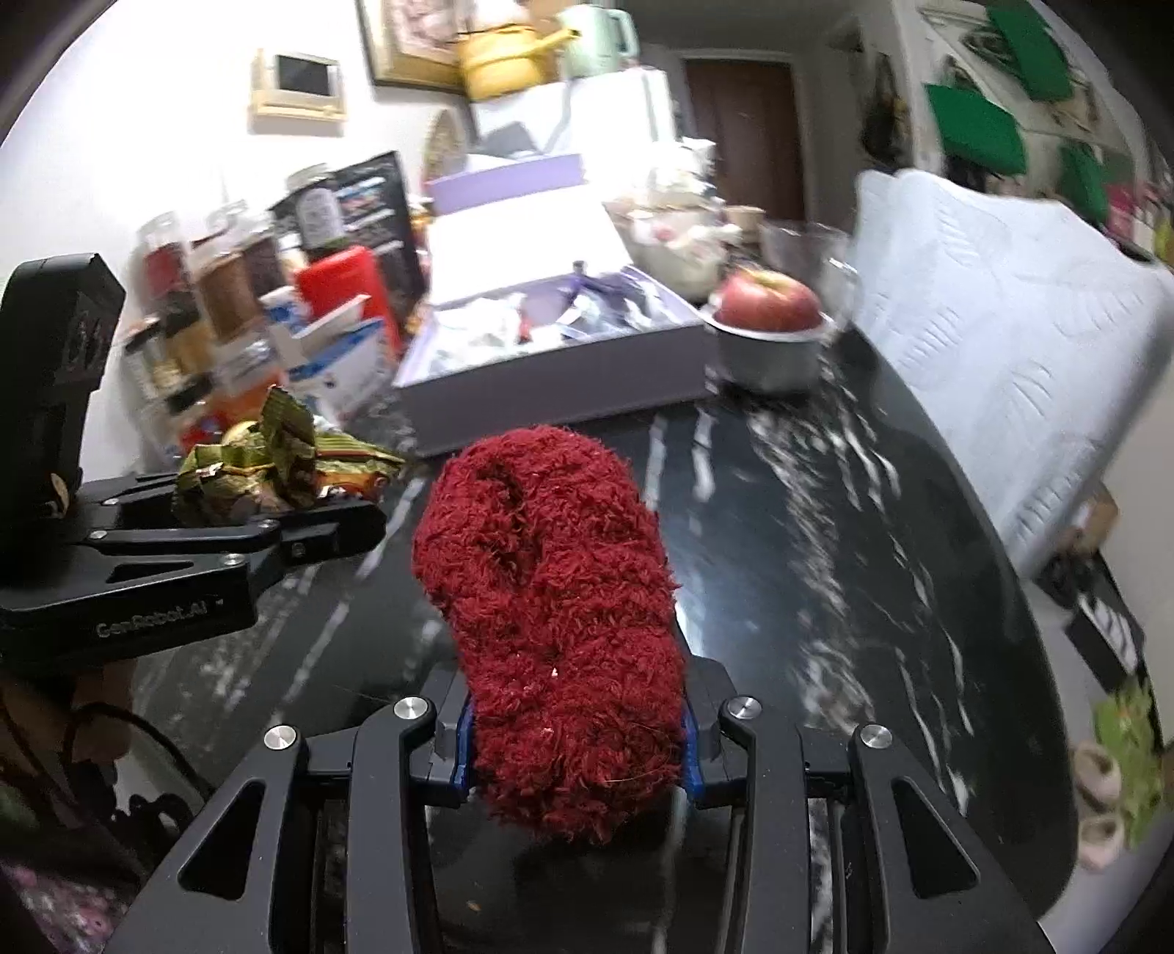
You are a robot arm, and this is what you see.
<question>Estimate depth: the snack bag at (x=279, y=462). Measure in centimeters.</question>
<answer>about 13 cm</answer>
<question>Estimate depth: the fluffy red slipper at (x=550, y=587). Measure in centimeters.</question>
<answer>about 9 cm</answer>
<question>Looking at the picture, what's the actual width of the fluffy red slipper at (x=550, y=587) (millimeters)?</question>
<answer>about 48 mm</answer>
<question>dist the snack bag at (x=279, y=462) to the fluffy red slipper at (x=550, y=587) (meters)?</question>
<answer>about 0.10 m</answer>
